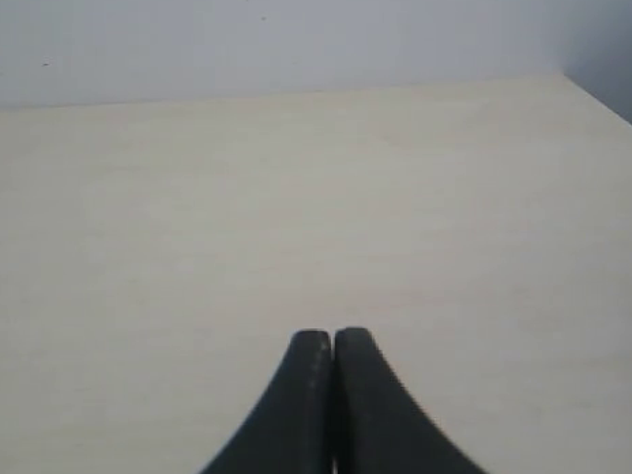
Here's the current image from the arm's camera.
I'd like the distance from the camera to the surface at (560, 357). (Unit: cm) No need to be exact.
The depth is 39 cm.
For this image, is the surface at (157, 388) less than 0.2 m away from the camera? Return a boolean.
false
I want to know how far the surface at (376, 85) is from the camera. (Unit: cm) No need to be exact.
Looks like 72 cm.
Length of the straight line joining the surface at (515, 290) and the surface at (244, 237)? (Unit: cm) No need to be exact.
~19 cm
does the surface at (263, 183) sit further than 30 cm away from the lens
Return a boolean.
true
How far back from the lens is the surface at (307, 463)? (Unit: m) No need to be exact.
The camera is 0.08 m from the surface at (307, 463).
